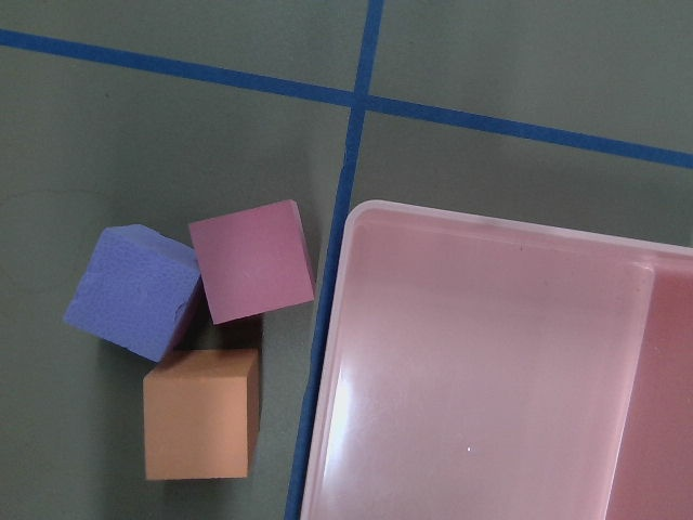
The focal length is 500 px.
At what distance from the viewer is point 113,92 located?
32.9 centimetres

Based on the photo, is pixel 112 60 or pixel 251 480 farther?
pixel 251 480

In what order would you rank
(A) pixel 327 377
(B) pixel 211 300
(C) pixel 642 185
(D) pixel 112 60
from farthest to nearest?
(C) pixel 642 185, (D) pixel 112 60, (B) pixel 211 300, (A) pixel 327 377

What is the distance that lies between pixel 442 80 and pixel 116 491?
0.369 meters

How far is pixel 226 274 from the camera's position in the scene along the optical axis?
288mm

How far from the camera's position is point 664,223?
35.8cm

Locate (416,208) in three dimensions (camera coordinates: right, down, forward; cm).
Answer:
(3.4, -2.4, 24.5)

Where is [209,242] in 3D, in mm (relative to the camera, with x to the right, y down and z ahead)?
(-79, -9, 286)

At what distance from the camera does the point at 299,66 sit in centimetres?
33.4

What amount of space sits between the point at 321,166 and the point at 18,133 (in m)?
0.200

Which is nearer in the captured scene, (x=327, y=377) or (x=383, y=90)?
(x=327, y=377)

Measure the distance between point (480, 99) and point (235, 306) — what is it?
0.214m

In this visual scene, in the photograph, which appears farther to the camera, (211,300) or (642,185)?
(642,185)

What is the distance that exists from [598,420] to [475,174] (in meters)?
0.204

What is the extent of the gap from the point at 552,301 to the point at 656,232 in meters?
0.090

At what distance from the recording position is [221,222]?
0.285 metres

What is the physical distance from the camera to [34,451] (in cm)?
35.1

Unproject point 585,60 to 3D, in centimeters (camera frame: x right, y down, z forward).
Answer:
(16.4, -13.7, 34.4)

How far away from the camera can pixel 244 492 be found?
36.2 cm

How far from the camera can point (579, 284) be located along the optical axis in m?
0.358

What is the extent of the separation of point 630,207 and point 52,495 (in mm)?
461

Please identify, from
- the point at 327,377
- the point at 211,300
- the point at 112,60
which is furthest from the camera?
the point at 112,60

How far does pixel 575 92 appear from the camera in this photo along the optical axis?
34.6 cm
